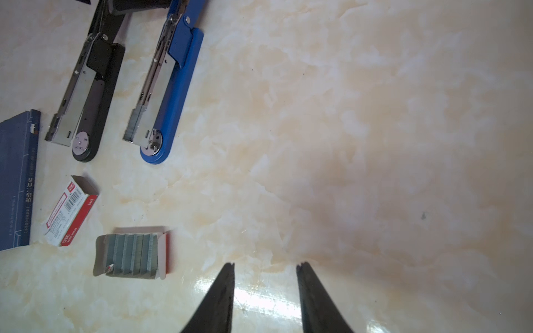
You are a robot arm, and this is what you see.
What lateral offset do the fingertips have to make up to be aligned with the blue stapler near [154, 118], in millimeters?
Left: 111 millimeters.

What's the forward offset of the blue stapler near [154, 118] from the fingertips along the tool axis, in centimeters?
Approximately 13.2 centimeters.

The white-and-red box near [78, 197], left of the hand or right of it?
Left.

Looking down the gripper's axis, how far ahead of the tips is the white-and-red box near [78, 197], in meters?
Approximately 0.121 meters.

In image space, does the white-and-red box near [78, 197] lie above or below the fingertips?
Above.

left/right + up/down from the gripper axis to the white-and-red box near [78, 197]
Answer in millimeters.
Left: 217 millimeters / down: 40 millimeters.

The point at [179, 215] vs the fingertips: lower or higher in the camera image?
Higher.

